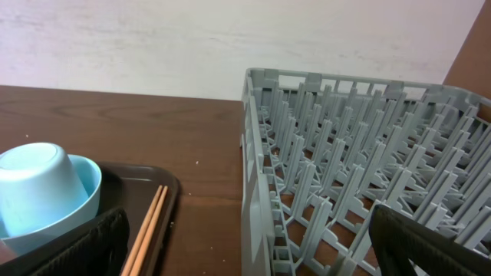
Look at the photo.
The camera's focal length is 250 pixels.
[request] Laying a cloth over one half of the frame, left or right, which half leaves the part of the brown serving tray at (132, 181) covered? Answer in JSON.
[reply] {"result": "left"}
[request] Suppose the wooden chopstick at (149, 213) and a cup placed at the exact middle of the image trade positions. Which way does the cup travel, left or right? Answer in JSON.
[reply] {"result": "left"}
[request] In the camera's view, which direction should the gripper travel to get farther from the wooden chopstick at (149, 213), left or right? Answer in JSON.
[reply] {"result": "right"}
[request] If the image centre were the origin and the x-axis pointed right, would the brown serving tray at (132, 181)'s x value be positive or negative? Answer in JSON.
[reply] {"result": "negative"}
